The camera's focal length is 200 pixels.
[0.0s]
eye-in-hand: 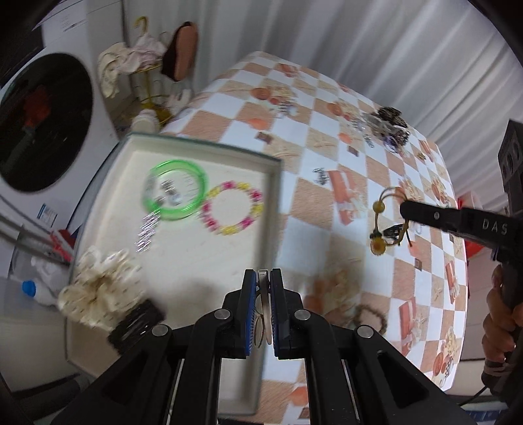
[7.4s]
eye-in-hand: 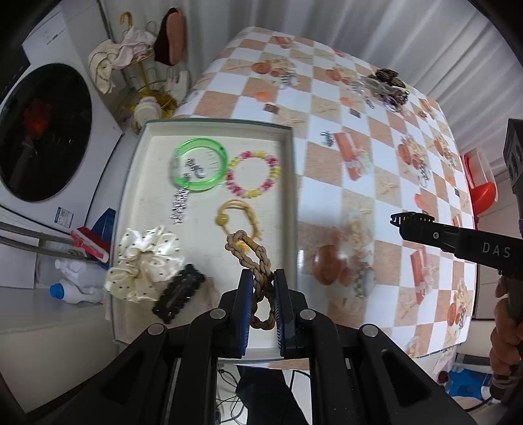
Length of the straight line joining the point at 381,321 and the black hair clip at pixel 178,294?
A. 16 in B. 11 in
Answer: B
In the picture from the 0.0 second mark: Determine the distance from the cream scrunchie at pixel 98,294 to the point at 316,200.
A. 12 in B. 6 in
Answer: A
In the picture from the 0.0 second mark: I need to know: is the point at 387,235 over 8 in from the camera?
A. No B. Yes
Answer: B
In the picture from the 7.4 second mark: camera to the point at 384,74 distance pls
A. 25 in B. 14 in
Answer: B
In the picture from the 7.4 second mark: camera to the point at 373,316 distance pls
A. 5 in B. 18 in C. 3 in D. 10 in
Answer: D
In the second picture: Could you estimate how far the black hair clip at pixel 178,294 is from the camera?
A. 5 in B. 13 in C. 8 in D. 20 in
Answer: C
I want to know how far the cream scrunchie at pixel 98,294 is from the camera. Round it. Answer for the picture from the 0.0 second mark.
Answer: 6 in.
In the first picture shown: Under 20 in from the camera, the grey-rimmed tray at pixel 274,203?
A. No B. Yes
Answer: B
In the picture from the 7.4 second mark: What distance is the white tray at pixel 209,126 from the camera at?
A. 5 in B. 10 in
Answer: B
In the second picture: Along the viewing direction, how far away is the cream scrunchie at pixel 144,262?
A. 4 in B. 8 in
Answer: B
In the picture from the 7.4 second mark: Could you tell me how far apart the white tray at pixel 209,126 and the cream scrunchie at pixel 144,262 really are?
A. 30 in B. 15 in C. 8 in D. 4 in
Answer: C
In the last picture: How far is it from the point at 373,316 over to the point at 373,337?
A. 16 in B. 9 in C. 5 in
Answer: B
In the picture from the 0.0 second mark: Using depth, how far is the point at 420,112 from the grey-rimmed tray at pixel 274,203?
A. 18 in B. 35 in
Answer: B
